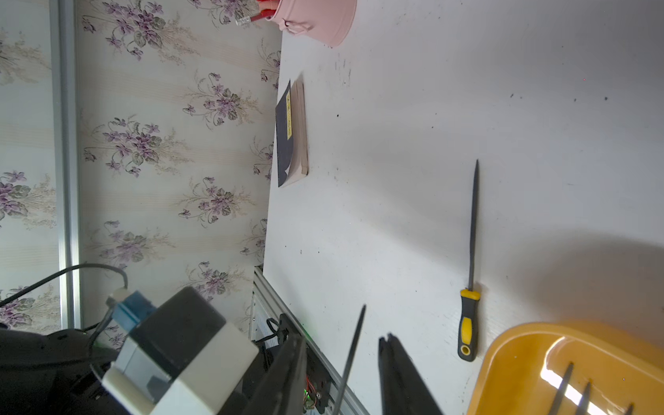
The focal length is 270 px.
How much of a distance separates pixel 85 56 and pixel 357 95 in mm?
534

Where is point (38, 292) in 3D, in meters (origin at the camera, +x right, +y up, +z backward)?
(-0.586, -0.158, -0.547)

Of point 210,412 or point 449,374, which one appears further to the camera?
point 449,374

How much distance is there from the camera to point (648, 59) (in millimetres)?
162

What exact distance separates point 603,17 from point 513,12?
0.215ft

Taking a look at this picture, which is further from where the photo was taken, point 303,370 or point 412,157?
point 412,157

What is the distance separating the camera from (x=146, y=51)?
1.816 ft

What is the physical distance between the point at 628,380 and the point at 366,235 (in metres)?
0.262

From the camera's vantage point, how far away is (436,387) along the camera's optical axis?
11.37 inches

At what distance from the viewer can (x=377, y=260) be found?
362 mm

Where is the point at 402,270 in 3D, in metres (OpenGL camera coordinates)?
(0.087, -0.072, -0.326)

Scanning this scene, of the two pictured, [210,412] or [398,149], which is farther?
[398,149]

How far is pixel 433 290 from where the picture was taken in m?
0.291

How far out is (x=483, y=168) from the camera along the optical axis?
24.6 centimetres

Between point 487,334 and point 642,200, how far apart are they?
14.9cm

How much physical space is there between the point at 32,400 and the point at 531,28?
1.348 ft

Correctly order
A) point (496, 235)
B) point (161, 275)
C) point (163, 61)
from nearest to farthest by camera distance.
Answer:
point (496, 235) < point (163, 61) < point (161, 275)

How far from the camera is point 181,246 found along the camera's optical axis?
671 millimetres

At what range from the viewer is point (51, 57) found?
18.73 inches

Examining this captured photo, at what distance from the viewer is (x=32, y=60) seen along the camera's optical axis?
475 millimetres

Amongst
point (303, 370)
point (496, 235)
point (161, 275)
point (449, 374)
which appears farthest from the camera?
point (161, 275)

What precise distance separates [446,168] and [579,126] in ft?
0.354

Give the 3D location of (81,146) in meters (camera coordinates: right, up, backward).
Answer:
(-0.498, 0.114, -0.535)
